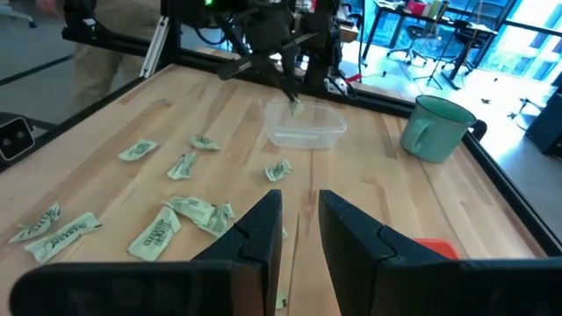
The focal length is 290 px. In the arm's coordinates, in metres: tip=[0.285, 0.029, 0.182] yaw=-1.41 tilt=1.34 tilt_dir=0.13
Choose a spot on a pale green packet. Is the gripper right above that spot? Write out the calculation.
Pale green packet: at (54, 242)
Where the gripper would land: below the picture
Offset right in the picture ≈ -0.209 m
Offset up in the picture ≈ 0.101 m
Picture right, in the arm's axes = (cos(yaw), sin(yaw)) = (cos(-1.41), sin(-1.41)) = (0.160, -0.987)
Picture up, in the arm's axes = (-sin(yaw), cos(yaw)) = (0.987, 0.160)
Move = offset right × picture right + offset up × picture up = -0.209 × (0.160, -0.987) + 0.101 × (0.987, 0.160) = (0.066, 0.222) m
New position = tip + move = (0.285, 0.029) + (0.066, 0.222) = (0.351, 0.251) m
Distance to move = √(0.066² + 0.222²) = 0.232 m
Lined up (within 0.02 m)? 0.232 ≥ 0.02, so no
